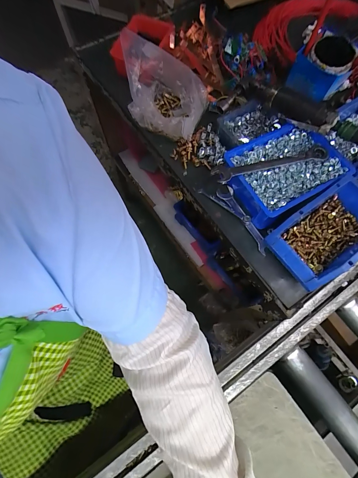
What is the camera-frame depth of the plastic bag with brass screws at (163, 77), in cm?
49.8
